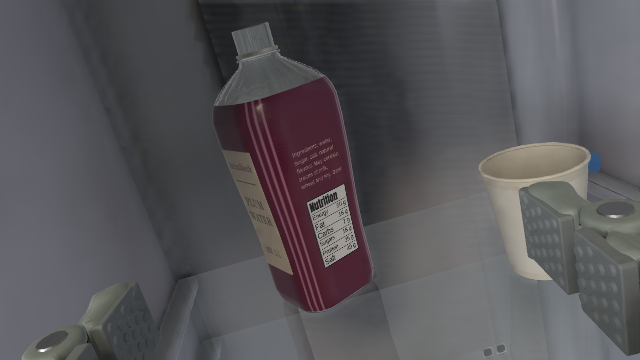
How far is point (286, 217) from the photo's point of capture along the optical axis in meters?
0.36

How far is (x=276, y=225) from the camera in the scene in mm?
369

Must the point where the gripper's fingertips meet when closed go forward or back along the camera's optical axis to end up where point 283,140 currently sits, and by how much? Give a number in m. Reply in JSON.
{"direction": "forward", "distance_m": 0.193}

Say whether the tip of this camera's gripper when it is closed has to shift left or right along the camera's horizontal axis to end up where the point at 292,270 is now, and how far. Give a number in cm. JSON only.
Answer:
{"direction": "left", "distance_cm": 2.5}

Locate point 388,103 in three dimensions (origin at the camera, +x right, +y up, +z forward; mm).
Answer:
(71, 79, 501)

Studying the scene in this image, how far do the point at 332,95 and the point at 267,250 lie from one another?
0.14 m

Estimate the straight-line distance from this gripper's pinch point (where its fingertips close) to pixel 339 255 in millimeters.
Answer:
242

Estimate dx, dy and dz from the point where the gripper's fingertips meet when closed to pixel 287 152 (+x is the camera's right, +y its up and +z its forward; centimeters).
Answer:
(-2.6, 4.6, 19.6)

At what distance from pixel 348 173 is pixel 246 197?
8.4cm

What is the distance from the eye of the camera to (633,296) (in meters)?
0.10

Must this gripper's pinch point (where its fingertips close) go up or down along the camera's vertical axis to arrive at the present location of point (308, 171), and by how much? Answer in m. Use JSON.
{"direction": "up", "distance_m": 0.033}

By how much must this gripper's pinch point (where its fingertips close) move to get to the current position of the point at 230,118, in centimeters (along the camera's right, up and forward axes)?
(-6.8, 7.1, 20.3)

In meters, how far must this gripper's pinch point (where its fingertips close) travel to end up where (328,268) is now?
0.24

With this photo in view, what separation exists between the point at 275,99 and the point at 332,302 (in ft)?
0.55

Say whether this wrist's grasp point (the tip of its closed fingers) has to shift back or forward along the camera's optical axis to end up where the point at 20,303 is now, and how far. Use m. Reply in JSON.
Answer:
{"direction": "forward", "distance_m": 0.123}

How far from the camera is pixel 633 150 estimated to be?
0.45 meters

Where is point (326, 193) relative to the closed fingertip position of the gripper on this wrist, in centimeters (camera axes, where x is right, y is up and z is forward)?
(0.2, 1.6, 22.3)

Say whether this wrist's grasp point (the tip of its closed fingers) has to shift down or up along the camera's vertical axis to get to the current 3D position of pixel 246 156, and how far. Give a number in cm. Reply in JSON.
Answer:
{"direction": "up", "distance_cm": 4.4}

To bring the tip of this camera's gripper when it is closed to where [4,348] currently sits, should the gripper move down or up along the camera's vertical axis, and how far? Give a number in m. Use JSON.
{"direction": "down", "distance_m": 0.060}

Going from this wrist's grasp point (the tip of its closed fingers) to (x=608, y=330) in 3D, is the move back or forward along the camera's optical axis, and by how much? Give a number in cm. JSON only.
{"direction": "back", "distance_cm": 4.2}
